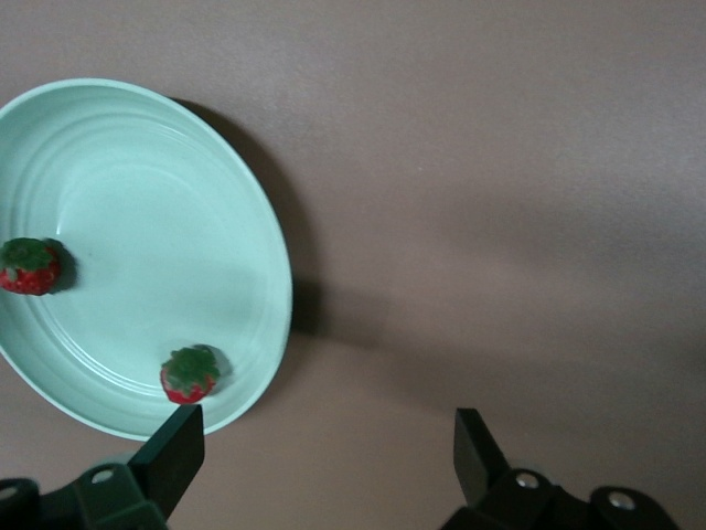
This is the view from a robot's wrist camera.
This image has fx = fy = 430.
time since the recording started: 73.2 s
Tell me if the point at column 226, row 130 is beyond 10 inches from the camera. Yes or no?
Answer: No
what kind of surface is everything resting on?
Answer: a plain brownish-beige surface
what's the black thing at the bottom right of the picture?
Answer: it's one of the gripper's fingers, with a couple of screws in it.
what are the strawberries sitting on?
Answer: the strawberries are on a pale green plate.
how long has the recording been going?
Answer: it's been going for 73.2 seconds.
